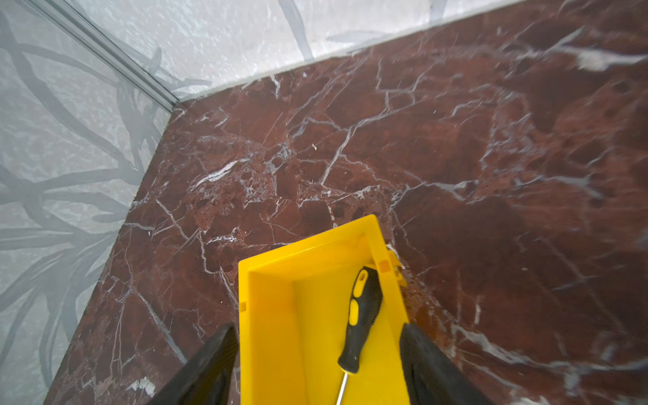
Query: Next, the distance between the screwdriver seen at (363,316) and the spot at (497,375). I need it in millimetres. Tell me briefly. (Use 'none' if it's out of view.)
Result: Around 98 millimetres.
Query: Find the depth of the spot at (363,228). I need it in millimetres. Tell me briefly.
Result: Maybe 160 millimetres.
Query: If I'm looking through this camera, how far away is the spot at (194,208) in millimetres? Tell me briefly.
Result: I'd estimate 370 millimetres.
